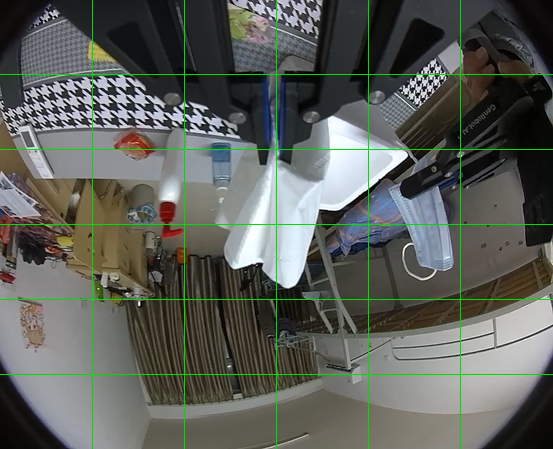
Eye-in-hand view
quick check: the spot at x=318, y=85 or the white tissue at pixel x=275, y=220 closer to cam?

The spot at x=318, y=85

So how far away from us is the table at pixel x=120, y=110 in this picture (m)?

~0.26 metres

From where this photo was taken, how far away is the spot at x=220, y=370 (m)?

~2.79 metres

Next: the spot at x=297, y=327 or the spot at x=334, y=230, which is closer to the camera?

The spot at x=334, y=230

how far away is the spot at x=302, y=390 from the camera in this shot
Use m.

~3.07 metres

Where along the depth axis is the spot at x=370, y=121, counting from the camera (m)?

~0.23 metres

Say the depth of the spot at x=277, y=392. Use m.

~2.89 metres

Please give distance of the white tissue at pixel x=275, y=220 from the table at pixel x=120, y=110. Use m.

~0.36 metres

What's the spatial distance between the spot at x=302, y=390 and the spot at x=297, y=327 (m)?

~1.75 metres

